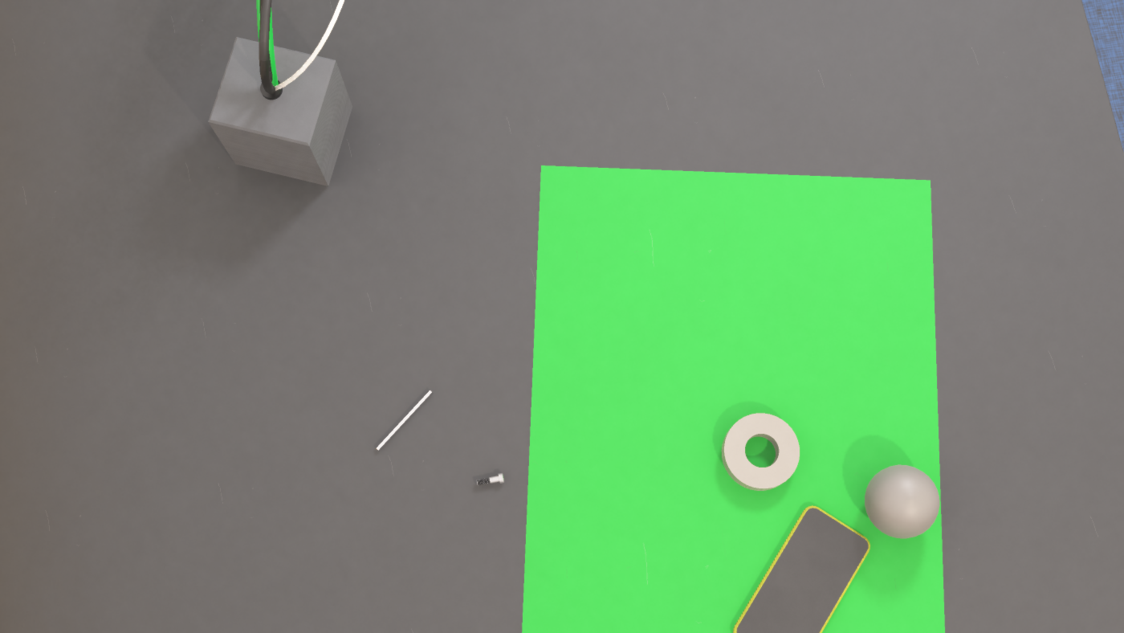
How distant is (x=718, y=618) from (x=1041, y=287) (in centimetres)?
45.4

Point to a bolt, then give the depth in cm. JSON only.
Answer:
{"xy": [491, 479], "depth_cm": 123.9}

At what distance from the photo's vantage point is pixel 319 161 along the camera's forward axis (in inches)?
49.25

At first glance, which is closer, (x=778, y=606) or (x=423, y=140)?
(x=778, y=606)

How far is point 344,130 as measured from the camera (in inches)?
52.03

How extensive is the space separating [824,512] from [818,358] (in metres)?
0.148

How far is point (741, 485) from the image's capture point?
1.247 m

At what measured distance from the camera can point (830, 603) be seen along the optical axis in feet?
3.987

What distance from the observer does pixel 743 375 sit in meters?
1.273

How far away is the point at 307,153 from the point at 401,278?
0.505 feet

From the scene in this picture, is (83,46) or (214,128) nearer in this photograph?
(214,128)

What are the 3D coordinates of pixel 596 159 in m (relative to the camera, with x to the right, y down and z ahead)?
(0.034, -0.156, 1.323)

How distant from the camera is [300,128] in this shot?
1205 millimetres

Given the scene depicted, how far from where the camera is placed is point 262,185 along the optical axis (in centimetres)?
131.1

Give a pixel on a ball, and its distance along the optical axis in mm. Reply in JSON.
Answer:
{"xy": [902, 501], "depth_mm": 1181}

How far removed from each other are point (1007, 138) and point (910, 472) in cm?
37.3

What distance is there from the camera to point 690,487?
1.247 m

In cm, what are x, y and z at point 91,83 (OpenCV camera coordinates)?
(-47.4, -23.5, 133.4)
